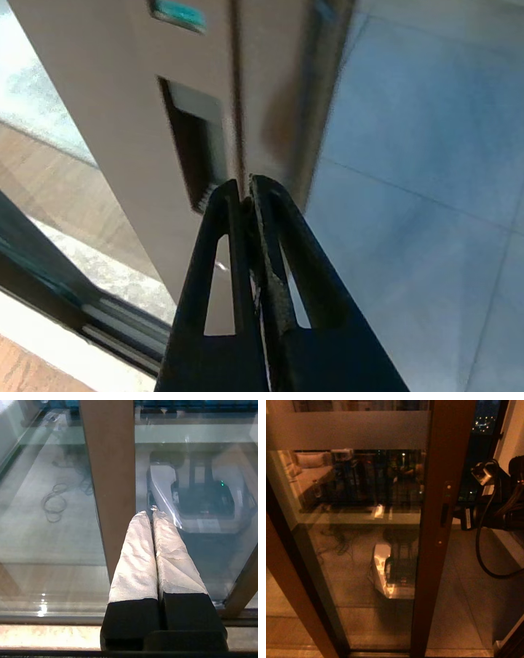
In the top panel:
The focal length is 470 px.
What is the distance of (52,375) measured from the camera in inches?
46.74

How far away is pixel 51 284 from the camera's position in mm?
1045

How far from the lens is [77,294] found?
115.5cm

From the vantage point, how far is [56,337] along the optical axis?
4.044 feet

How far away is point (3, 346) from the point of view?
1224 millimetres
